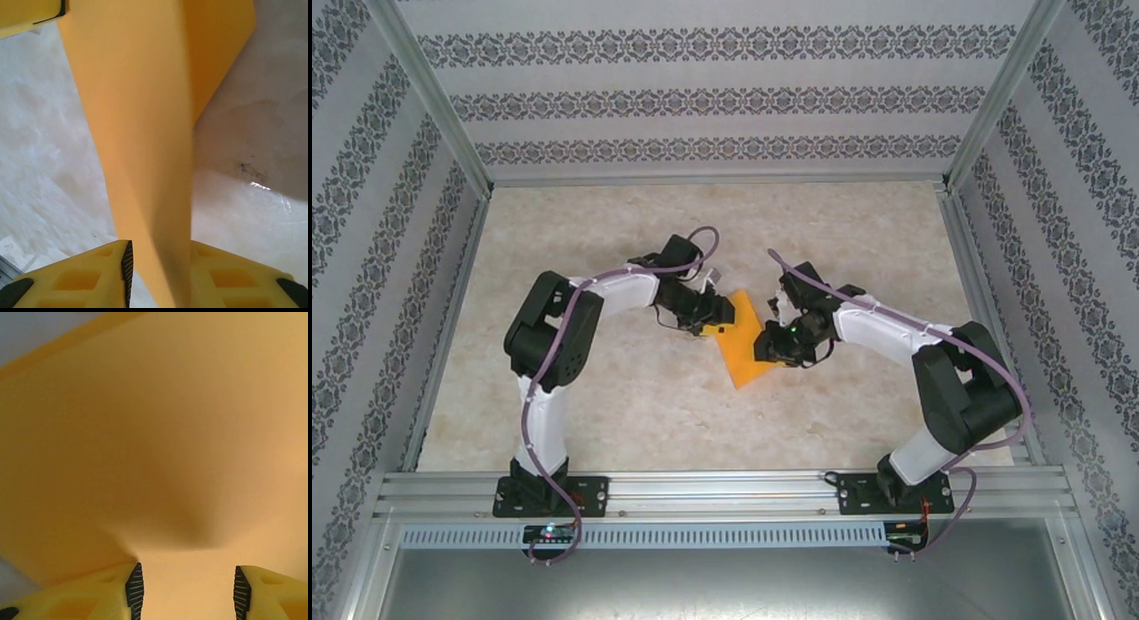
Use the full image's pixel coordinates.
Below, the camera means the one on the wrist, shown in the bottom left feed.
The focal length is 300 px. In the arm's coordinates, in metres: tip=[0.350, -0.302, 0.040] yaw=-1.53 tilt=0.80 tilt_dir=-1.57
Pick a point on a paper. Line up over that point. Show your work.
Paper: pixel (176, 437)
Going straight down, the gripper lands at: (154, 552)
Gap right in the image ~ 0.013 m
Gap up in the image ~ 0.040 m
Image right, in the arm's axes = (cos(yaw), sin(yaw)) = (cos(-1.53), sin(-1.53)) = (0.041, -0.999)
Image up, in the arm's axes = (-sin(yaw), cos(yaw)) = (0.999, 0.041)
Move = gap right * image right + gap up * image up = 0.013 * (0.041, -0.999) + 0.040 * (0.999, 0.041) = (0.040, -0.011) m
New position = tip + move = (0.350, -0.302) + (0.040, -0.011) = (0.390, -0.313) m
Distance to move = sqrt(0.040**2 + (-0.011)**2) = 0.041 m
Lined up before the move (within 0.02 m)? 0.041 >= 0.02, so no
